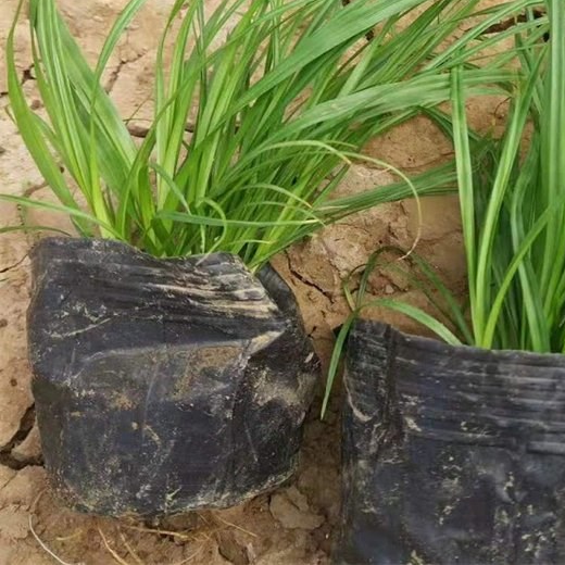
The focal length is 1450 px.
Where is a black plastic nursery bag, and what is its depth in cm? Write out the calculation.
Position in the image: (163, 377)
Edges: (30, 303), (298, 449)
Apparent size = √((298 − 30)² + (449 − 303)²) = 305 px
Physical size ≈ 12.5 cm
Depth = focal length × physical size / apparent size = 1450 × 12.5 / 305 = 59.4 cm
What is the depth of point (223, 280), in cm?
60.1
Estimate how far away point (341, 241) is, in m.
0.681
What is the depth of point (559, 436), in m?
0.578
